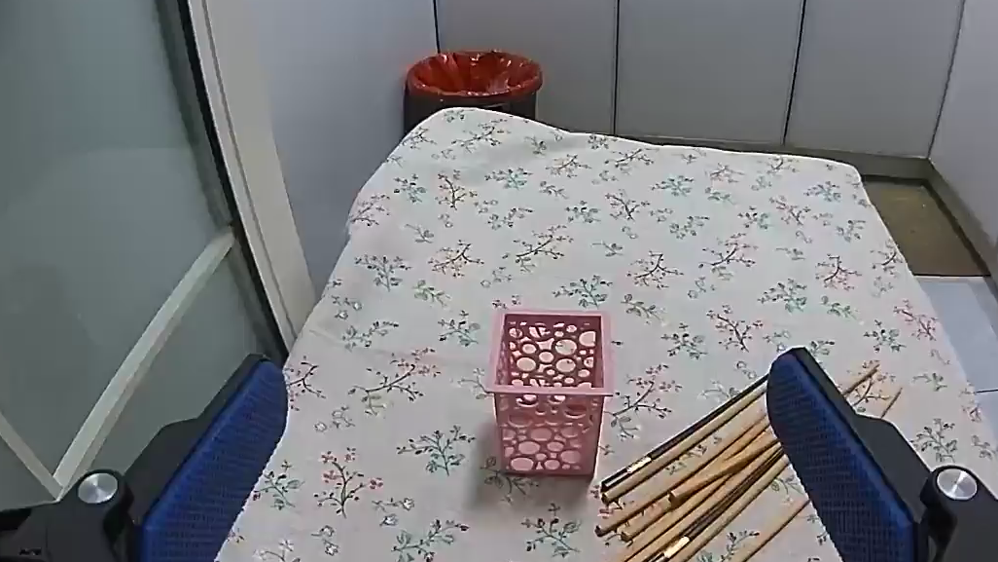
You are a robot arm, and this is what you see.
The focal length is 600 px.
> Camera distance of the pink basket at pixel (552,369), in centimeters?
41.6 cm or so.
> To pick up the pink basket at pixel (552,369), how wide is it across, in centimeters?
Around 6.9 cm, I'd say.
